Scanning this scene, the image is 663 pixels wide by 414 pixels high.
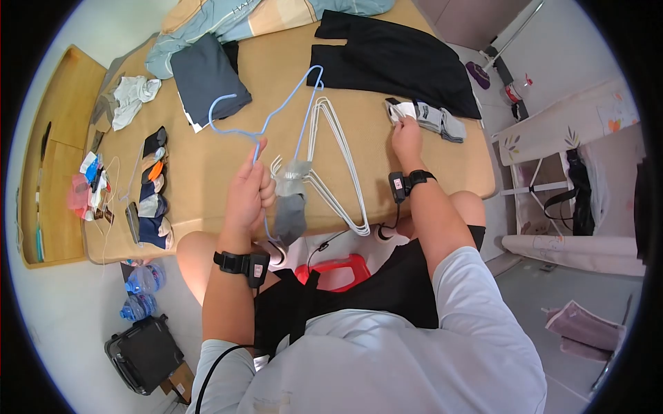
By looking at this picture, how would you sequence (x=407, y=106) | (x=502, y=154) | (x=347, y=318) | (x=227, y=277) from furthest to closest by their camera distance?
(x=502, y=154), (x=407, y=106), (x=347, y=318), (x=227, y=277)

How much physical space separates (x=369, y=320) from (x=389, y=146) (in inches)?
17.92

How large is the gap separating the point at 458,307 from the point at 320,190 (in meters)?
0.43

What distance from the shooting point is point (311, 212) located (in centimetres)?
56.9

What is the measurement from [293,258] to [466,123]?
0.91 metres

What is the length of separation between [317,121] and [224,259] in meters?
0.44

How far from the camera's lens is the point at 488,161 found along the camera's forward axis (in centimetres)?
56.1

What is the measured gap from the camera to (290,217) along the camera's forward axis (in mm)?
441

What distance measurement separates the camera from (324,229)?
1.955 feet

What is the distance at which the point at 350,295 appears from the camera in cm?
47.7

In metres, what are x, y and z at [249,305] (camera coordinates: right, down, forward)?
(-0.148, 0.178, 0.353)

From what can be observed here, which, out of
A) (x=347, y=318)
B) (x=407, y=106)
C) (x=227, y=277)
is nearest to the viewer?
(x=227, y=277)

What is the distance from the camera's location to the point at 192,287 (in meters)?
0.38

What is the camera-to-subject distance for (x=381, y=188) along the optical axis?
569 millimetres

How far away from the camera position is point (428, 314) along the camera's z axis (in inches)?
15.72

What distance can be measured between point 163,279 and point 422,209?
4.198ft

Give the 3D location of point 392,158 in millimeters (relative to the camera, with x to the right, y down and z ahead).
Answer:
(184, -149, 568)

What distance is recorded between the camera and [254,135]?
0.31 m

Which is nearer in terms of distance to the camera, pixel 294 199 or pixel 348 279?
pixel 294 199

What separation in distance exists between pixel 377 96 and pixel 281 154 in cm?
34.0

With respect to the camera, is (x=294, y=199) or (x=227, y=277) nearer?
(x=227, y=277)

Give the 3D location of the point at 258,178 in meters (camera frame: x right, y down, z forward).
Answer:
(-0.113, -0.053, 0.333)
